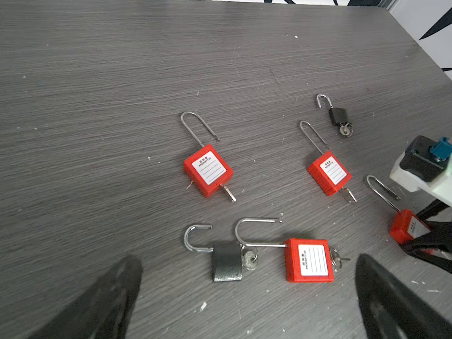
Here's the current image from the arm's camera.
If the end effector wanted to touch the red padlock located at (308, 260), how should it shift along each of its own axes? right: 6.9 centimeters, down: 12.0 centimeters, forward: 9.4 centimeters
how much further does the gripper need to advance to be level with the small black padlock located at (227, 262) 8.4 centimeters
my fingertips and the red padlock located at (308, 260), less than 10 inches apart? yep
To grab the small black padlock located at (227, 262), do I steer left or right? left
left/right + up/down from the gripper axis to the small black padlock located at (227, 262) left: 1.6 centimeters, down: 10.9 centimeters
